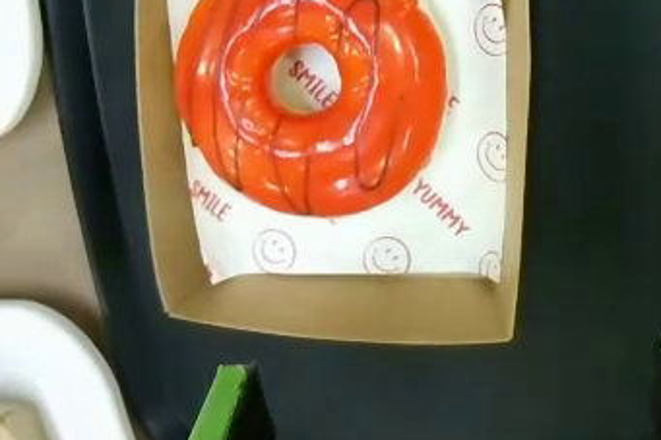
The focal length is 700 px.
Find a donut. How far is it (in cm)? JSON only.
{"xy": [340, 159], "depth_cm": 23.6}
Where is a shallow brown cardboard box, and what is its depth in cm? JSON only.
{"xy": [12, 425], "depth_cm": 30.1}
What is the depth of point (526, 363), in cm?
27.3
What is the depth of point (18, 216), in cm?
29.9
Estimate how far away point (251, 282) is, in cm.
27.3
